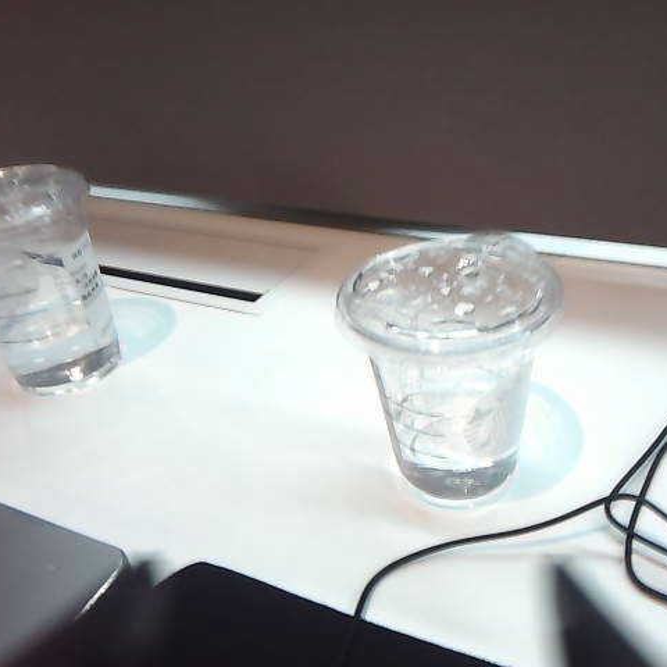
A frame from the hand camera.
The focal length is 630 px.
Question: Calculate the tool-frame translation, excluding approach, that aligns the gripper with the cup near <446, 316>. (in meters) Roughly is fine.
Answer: 0.02 meters right / 0.05 meters down

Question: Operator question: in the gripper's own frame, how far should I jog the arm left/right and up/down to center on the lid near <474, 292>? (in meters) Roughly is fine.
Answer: 0.03 meters right / 0.04 meters down

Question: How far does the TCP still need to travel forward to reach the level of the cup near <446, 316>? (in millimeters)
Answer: about 157 millimeters

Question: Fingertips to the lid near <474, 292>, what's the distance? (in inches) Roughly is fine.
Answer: about 7 inches

